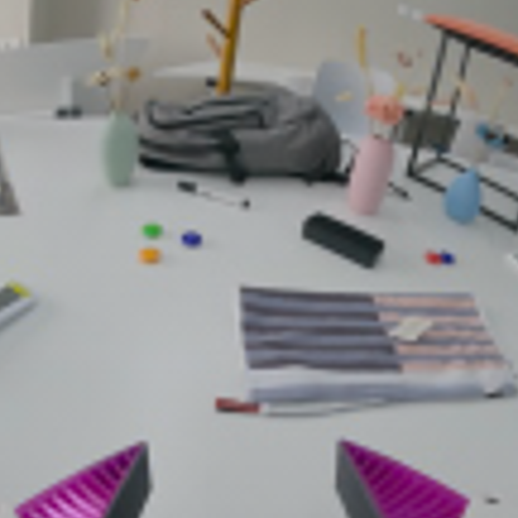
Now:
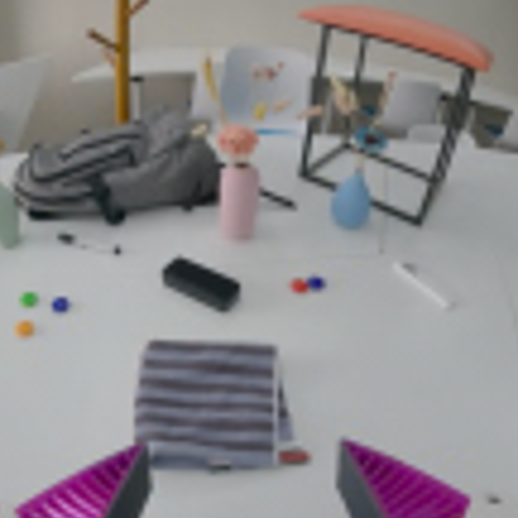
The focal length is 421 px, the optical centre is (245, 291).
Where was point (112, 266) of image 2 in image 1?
[242, 215]
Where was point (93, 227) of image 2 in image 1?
[216, 181]
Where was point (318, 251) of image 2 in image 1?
[439, 235]
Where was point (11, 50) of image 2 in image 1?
[92, 40]
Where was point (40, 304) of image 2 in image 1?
[166, 236]
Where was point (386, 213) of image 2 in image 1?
[487, 217]
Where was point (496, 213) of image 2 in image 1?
out of view
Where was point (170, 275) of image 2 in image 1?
[312, 227]
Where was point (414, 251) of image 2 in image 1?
out of view
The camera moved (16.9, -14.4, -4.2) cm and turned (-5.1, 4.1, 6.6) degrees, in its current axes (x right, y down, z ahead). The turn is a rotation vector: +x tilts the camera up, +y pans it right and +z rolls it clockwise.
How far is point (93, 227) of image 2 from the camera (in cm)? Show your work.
In image 1: (216, 181)
Lens distortion: too large to triangulate
Depth by eye ~ 84.0 cm
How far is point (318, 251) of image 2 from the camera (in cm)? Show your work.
In image 1: (439, 235)
Lens distortion: too large to triangulate
Depth by eye ~ 83.8 cm
